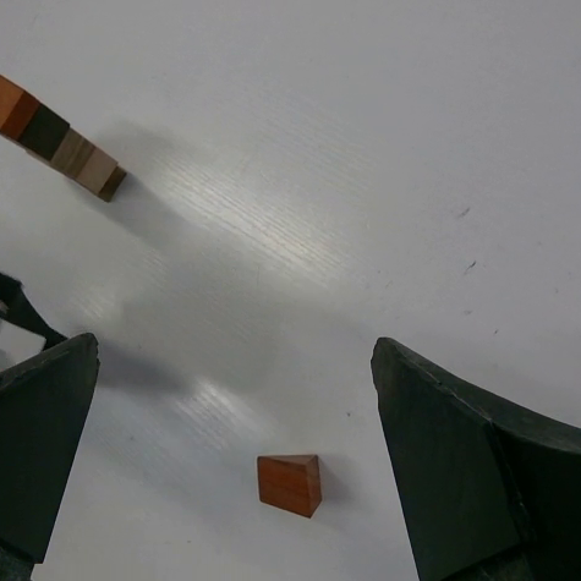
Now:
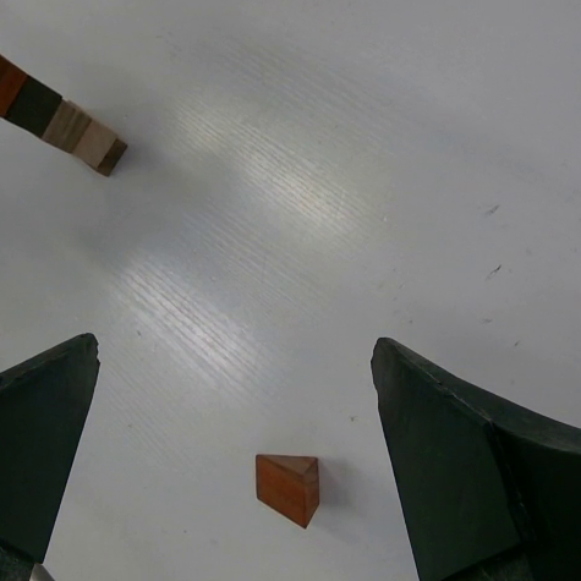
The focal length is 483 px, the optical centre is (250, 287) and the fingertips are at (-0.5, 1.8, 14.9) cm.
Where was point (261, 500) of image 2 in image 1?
[263, 501]
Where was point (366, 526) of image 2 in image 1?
[368, 518]
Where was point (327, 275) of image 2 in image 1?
[317, 280]
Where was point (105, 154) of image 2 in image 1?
[106, 181]
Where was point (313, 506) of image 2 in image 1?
[316, 500]
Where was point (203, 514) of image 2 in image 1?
[207, 521]
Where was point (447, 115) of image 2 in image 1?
[416, 132]
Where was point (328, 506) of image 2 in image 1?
[330, 501]
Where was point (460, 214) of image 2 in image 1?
[435, 218]
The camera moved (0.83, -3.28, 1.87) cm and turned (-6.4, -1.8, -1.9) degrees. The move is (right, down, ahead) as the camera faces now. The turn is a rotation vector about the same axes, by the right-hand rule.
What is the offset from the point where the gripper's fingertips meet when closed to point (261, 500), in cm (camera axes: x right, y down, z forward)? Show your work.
In image 1: (263, 501)
Lens distortion: small
Corrected for the turn = (263, 501) rotated by (6.4, 1.8, 1.9) degrees = (271, 440)
Parallax in y = 440 - 500 = -60 px
Pixels from centre = 440 - 287 = 153 px
Depth = (focal length * move down - pixels from centre * move ahead) / parallax = (483 * (-3.28) - 153 * 1.87) / (-60) = (-1584.24 - 286.11) / (-60) = -1870.35 / (-60) = 31.2 cm
Right of the camera = (x - centre x) * depth / focal length = (261 - 250) * 31.2 / 483 = 0.7 cm
Down from the camera = (y - centre y) * depth / focal length = (500 - 287) * 31.2 / 483 = 13.8 cm
Offset = (right, down, depth) - fingertips = (0.7, 13.8, 31.2) - (-0.5, 1.8, 14.9) = (1.2, 12.0, 16.3) cm
Between the fingers? no
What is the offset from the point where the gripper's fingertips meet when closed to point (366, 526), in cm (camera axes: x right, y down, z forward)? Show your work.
In image 1: (368, 518)
Lens distortion: small
Corrected for the turn = (368, 518) rotated by (6.4, 1.8, 1.9) degrees = (372, 460)
Parallax in y = 460 - 526 = -66 px
Pixels from centre = 460 - 287 = 173 px
Depth = (focal length * move down - pixels from centre * move ahead) / parallax = (483 * (-3.28) - 173 * 1.87) / (-66) = (-1584.24 - 323.51) / (-66) = -1907.75 / (-66) = 28.9 cm
Right of the camera ≈ 7.0 cm
Down from the camera ≈ 14.4 cm
Offset = (right, down, depth) - fingertips = (7.0, 14.4, 28.9) - (-0.5, 1.8, 14.9) = (7.5, 12.6, 14.0) cm
Between the fingers? no
